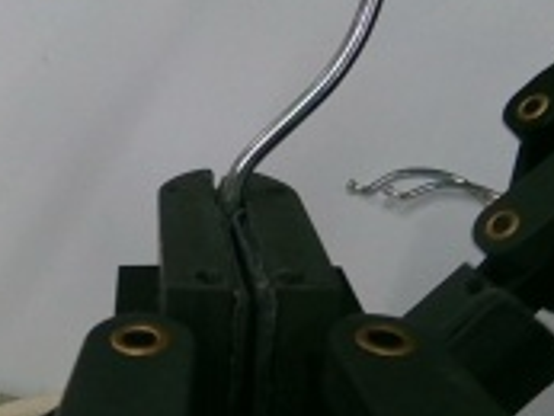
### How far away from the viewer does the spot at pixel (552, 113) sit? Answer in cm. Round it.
11 cm

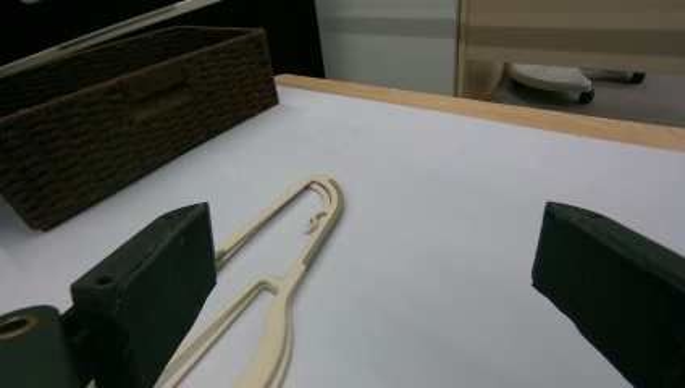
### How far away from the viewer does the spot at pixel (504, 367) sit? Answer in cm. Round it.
21 cm

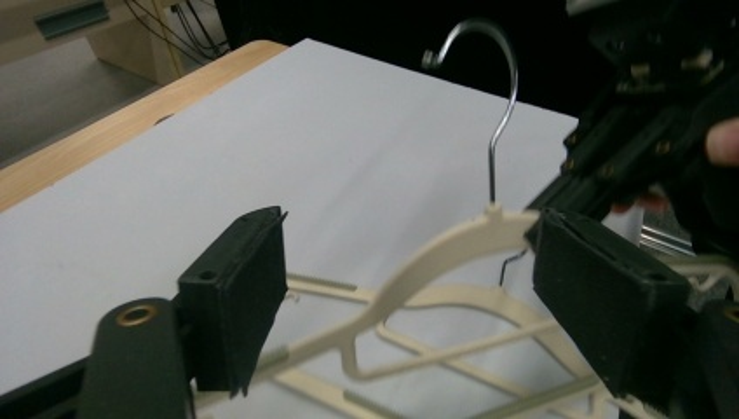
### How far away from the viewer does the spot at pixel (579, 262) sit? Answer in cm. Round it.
8 cm

